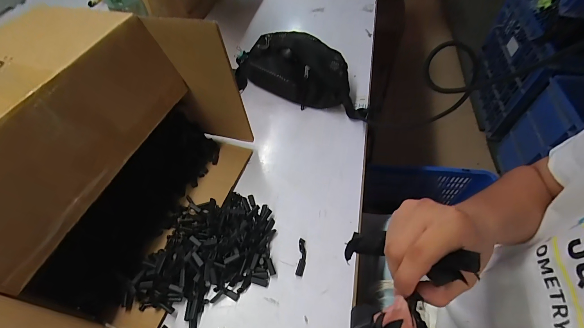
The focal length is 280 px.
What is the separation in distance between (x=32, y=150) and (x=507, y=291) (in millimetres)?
543

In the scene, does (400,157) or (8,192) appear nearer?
(8,192)

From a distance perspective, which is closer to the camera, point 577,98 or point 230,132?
point 230,132

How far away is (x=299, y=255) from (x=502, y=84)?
1570 millimetres

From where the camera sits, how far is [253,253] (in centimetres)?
41.0

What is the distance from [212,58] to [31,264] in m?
0.319

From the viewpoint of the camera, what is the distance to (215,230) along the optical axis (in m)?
0.435

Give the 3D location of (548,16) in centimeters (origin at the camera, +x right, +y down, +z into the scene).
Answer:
(109.8, -63.3, 119.9)

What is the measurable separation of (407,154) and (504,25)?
2.793ft

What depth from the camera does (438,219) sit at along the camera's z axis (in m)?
0.215

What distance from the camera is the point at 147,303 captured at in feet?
1.270

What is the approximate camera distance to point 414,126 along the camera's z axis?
67.13 inches

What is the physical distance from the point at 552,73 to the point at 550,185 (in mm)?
1135

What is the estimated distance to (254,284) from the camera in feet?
1.312

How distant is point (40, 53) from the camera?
324 mm

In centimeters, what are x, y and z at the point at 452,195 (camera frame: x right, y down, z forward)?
(65.0, 12.6, 113.5)

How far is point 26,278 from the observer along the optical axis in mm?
293

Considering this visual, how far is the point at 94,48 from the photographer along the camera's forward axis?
1.097ft

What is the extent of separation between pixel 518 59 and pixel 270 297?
162.1 cm

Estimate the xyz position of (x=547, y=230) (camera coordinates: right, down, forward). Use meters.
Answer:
(0.288, 0.075, 0.316)

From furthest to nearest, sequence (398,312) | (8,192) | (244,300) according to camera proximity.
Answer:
(244,300)
(8,192)
(398,312)

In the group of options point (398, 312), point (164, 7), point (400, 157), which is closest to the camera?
point (398, 312)

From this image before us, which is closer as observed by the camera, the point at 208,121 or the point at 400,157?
the point at 208,121
